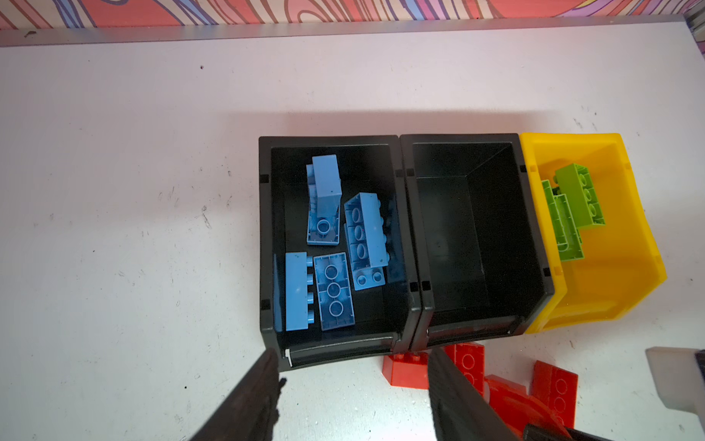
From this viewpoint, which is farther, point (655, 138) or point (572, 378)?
point (655, 138)

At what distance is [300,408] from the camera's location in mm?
242

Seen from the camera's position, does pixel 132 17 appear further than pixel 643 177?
No

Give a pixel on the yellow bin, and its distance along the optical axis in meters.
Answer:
(619, 279), 0.275 meters

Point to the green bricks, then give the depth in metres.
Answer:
(575, 197), 0.273 metres

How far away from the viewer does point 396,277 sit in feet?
0.746

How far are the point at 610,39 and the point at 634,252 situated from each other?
1.166 ft

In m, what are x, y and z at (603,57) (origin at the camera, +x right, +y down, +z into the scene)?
(0.390, -0.236, 0.398)

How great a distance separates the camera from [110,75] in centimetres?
28.7

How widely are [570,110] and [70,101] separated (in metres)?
0.621

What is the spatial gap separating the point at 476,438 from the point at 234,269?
0.818 feet

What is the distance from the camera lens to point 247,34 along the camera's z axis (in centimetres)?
33.2

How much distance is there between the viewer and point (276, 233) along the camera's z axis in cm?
21.2

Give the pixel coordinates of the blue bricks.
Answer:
(333,291)

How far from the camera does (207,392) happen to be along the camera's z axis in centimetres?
23.5

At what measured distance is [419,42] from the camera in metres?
0.356

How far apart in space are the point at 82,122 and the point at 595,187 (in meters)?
0.570

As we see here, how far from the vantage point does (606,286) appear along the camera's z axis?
0.284m

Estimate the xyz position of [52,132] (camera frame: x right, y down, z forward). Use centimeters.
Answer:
(-31.2, -8.6, 26.6)

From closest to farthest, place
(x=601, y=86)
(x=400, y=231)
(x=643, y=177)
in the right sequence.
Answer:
(x=400, y=231), (x=643, y=177), (x=601, y=86)
